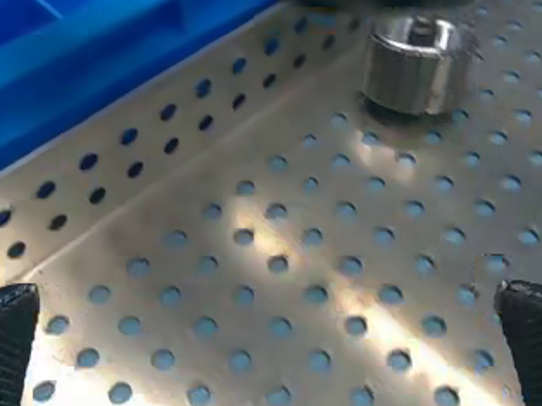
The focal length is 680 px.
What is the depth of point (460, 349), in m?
0.19
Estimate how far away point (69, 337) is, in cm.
20.2
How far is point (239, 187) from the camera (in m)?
0.23
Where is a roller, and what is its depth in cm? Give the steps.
Location: (418, 63)
Endpoints: (367, 56), (467, 76)
Span in the image = √((467 − 367)² + (76 − 56)²) = 102 px
True span ≈ 3.5 cm
Distance = focal length × true span ÷ span in the image = 680 × 3.5 ÷ 102 = 23.3 cm
